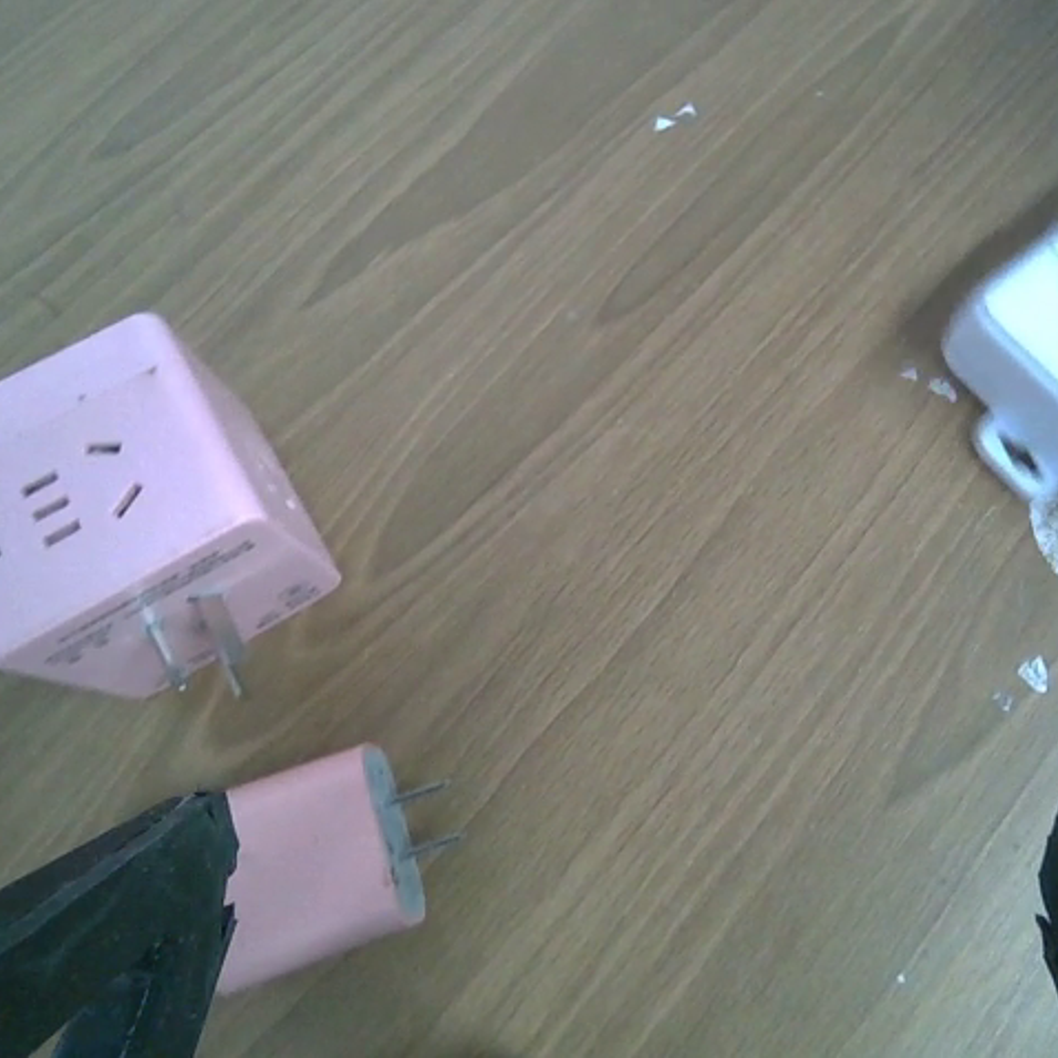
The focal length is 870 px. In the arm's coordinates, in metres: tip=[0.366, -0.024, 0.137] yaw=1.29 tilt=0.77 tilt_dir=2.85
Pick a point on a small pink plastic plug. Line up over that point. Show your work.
Small pink plastic plug: at (322, 864)
Spot straight below the gripper: (634, 838)
Offset right in the image ≈ -0.069 m
Offset up in the image ≈ -0.004 m
Image right, in the arm's axes = (cos(yaw), sin(yaw)) = (cos(1.29), sin(1.29)) = (0.277, 0.961)
Image up, in the arm's axes = (-sin(yaw), cos(yaw)) = (-0.961, 0.277)
Move = offset right * image right + offset up * image up = -0.069 * (0.277, 0.961) + (-0.004) * (-0.961, 0.277) = (-0.015, -0.067) m
New position = tip + move = (0.366, -0.024) + (-0.015, -0.067) = (0.351, -0.091) m
Distance to move = sqrt((-0.015)^2 + (-0.067)^2) = 0.069 m
Lined up before the move (within 0.02 m)? 0.069 >= 0.02, so no
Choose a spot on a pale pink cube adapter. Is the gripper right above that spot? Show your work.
Pale pink cube adapter: at (122, 516)
Spot straight below the gripper: (634, 838)
Offset right in the image ≈ -0.104 m
Offset up in the image ≈ 0.064 m
Image right, in the arm's axes = (cos(yaw), sin(yaw)) = (cos(1.29), sin(1.29)) = (0.277, 0.961)
Image up, in the arm's axes = (-sin(yaw), cos(yaw)) = (-0.961, 0.277)
Move = offset right * image right + offset up * image up = -0.104 * (0.277, 0.961) + 0.064 * (-0.961, 0.277) = (-0.090, -0.082) m
New position = tip + move = (0.366, -0.024) + (-0.090, -0.082) = (0.276, -0.106) m
Distance to move = sqrt((-0.090)^2 + (-0.082)^2) = 0.122 m
Lined up (within 0.02 m)? 0.122 >= 0.02, so no
